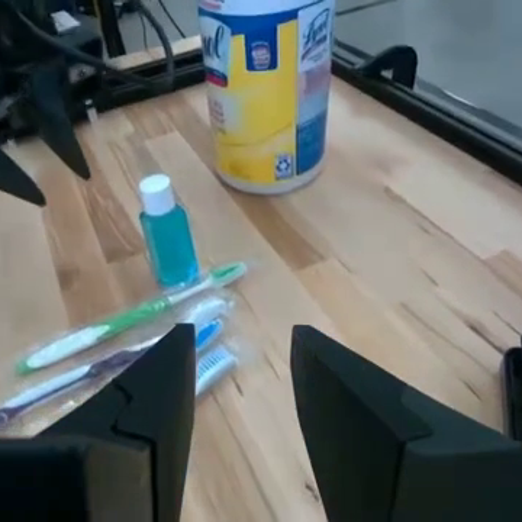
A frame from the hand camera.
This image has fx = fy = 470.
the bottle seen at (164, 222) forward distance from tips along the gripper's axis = 23 cm.
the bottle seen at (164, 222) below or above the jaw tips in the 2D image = Above.
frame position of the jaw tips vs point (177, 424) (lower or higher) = Higher.
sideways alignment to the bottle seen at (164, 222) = Left 4 cm.
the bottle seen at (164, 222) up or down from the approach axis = Down.
